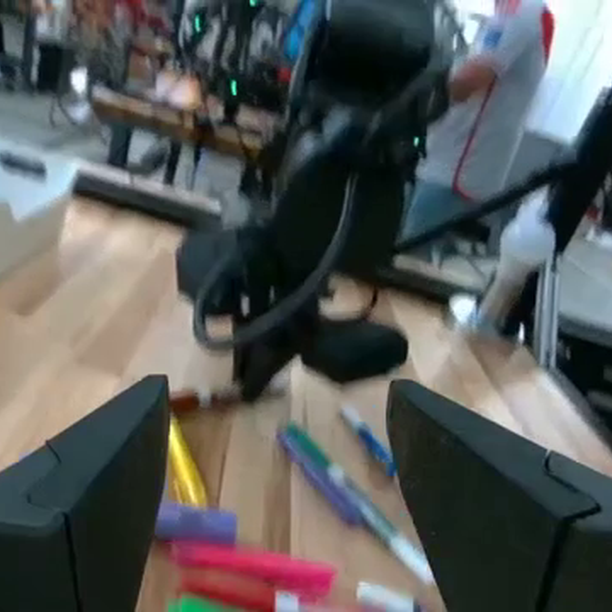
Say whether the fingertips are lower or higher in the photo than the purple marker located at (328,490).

higher

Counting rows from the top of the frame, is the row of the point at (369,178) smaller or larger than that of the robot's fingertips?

smaller

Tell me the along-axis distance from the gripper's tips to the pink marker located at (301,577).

0.124 meters

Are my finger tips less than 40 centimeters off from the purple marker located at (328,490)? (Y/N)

Y

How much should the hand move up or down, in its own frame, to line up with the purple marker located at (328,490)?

down 0.174 meters

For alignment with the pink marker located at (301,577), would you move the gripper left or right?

right

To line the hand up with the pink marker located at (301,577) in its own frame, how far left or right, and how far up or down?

right 0.022 meters, then down 0.172 meters

